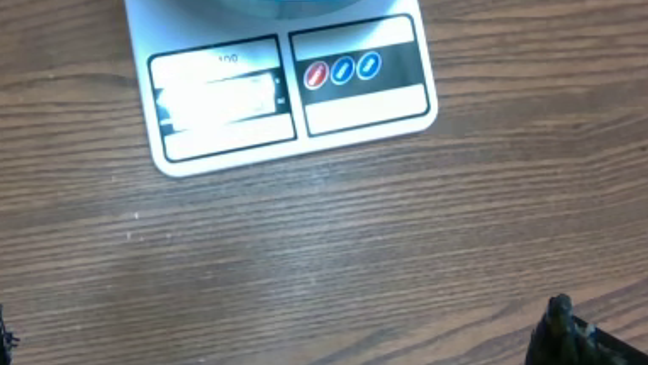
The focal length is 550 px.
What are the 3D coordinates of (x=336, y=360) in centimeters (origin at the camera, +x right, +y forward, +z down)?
(0.6, 29.3, 9.1)

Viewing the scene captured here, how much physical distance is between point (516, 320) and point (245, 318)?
0.15 m

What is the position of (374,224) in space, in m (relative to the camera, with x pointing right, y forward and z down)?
(0.026, 0.303, 0.022)

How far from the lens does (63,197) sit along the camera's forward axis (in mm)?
276

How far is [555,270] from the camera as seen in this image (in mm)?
319

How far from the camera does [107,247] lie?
0.28m

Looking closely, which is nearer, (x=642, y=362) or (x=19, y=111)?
(x=642, y=362)

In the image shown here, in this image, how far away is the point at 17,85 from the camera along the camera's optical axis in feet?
0.91

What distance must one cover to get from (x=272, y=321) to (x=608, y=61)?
0.25m

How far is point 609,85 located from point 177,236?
0.26 meters

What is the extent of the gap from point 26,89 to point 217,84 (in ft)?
0.34

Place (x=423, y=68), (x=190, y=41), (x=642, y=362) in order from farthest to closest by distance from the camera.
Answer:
(x=423, y=68) > (x=190, y=41) > (x=642, y=362)

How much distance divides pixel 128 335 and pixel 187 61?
0.464 feet

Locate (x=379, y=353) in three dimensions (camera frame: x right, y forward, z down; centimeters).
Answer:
(2.8, 29.8, 8.9)

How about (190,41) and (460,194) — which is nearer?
(190,41)

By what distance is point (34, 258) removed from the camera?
27.1 centimetres

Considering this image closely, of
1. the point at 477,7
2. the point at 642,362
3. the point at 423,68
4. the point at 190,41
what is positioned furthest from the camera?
the point at 477,7

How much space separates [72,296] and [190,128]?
0.10 metres

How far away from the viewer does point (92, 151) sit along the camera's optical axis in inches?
11.04

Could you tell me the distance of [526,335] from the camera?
0.31 meters

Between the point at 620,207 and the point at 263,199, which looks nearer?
the point at 263,199

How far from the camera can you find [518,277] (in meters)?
0.32

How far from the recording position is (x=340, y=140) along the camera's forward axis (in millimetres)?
290
